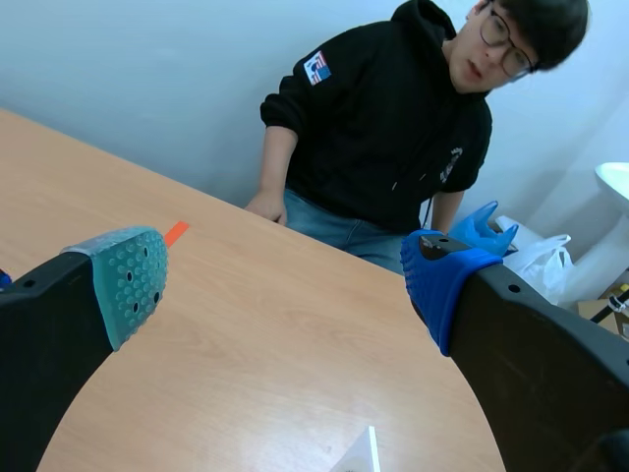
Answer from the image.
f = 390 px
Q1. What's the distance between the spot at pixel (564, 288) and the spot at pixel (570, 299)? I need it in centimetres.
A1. Roughly 34.3 centimetres.

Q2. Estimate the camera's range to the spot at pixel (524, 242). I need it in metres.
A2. I'd estimate 1.883 metres.

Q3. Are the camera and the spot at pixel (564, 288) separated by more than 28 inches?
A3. Yes.

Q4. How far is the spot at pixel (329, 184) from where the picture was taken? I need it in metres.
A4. I'd say 0.945 metres.

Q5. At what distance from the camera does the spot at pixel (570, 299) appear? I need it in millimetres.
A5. I'd estimate 1896 millimetres.

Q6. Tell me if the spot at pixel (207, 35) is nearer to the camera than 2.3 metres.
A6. Yes.

